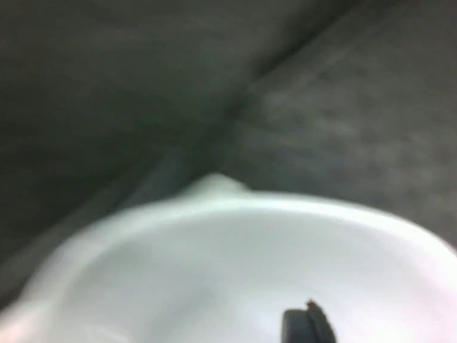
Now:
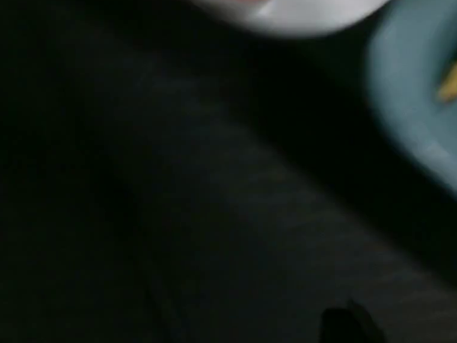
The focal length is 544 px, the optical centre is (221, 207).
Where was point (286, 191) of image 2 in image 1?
out of view
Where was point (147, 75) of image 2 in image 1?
out of view
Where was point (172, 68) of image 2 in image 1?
out of view
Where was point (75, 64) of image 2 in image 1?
out of view
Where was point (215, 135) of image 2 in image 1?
out of view
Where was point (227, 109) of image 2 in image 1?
out of view
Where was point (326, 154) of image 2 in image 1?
out of view
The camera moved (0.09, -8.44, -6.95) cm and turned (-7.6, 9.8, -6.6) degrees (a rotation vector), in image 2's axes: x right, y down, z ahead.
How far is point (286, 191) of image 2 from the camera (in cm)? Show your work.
Match in image 1: out of view, so can't triangulate
Depth by eye ≈ 23.3 cm
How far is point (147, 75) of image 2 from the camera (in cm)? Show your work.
Match in image 1: out of view, so can't triangulate
Depth by eye ≈ 21.7 cm
